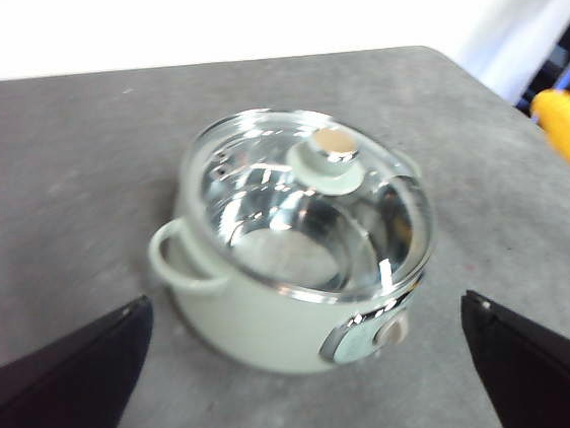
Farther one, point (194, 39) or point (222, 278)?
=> My answer is point (194, 39).
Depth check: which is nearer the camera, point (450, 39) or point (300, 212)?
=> I'd say point (300, 212).
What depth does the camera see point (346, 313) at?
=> Somewhere near 35 centimeters.
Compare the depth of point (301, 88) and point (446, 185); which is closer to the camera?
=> Point (446, 185) is nearer.
